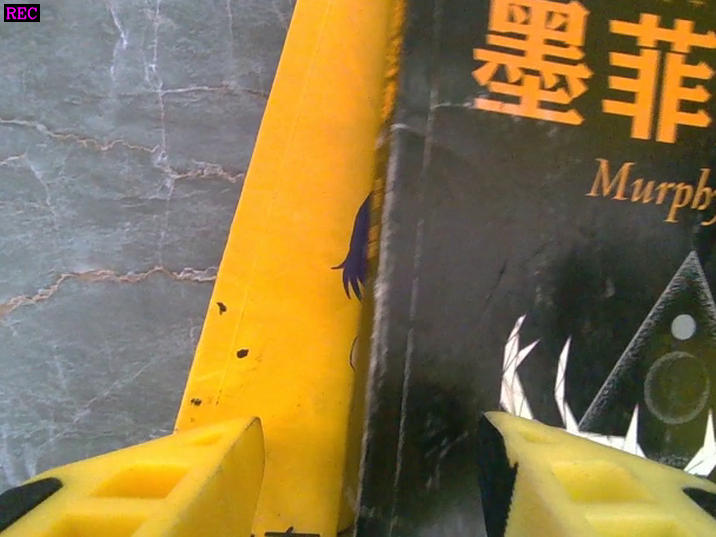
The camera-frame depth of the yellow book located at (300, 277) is 113 millimeters.
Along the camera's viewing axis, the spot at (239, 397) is 111 millimeters out.
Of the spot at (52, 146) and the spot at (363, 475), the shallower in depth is the spot at (363, 475).
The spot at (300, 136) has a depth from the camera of 112 millimeters.
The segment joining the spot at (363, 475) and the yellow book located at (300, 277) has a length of 47 millimeters.
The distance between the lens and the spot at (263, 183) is 112 millimeters.
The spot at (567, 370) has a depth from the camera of 102 millimeters.
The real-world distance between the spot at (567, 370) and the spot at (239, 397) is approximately 76 millimeters.
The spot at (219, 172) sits 122 millimeters from the camera.
